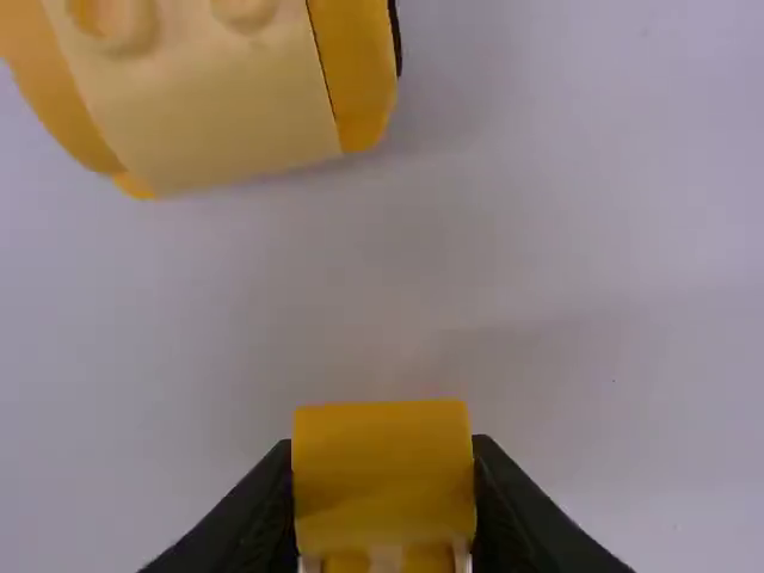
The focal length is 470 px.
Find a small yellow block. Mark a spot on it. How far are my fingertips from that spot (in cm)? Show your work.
Where the fingertips would meet: at (386, 463), depth ≈ 9.5 cm
Small yellow block: at (382, 467), depth ≈ 8.2 cm
Forward = object depth - fingertip depth = 8.2 - 9.5 = -1.3 cm
Right of the fingertips ≈ -0.1 cm
Down from the fingertips ≈ -0.4 cm
Straight-line distance = √(forward² + right² + down²) = √((-1.3)² + (-0.1)² + (-0.4)²) = 1.4 cm
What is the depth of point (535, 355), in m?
0.123
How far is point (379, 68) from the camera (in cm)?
7.1
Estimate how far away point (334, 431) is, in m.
0.084
